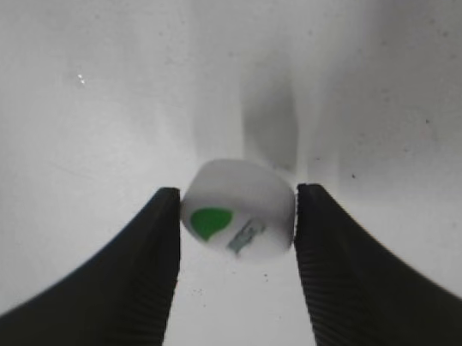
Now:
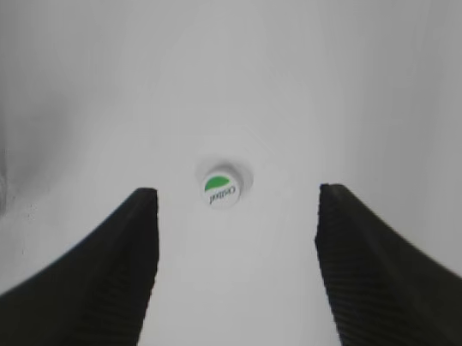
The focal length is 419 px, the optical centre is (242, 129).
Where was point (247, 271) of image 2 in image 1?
hidden
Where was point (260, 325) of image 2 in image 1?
out of view
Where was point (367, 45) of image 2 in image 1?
out of view
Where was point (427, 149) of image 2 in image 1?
out of view
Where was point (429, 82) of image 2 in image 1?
out of view
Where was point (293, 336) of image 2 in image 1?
out of view
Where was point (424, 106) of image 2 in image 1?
out of view
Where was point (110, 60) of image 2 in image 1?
out of view
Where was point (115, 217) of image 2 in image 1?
on the gripper
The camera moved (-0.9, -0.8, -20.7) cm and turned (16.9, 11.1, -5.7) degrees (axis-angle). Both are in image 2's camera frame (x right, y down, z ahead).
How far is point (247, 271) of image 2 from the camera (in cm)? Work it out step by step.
Match in image 1: hidden, so can't triangulate
Estimated depth ~ 33.2 cm
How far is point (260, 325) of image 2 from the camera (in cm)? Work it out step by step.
Match in image 1: out of view, so can't triangulate
Estimated depth ~ 33.7 cm
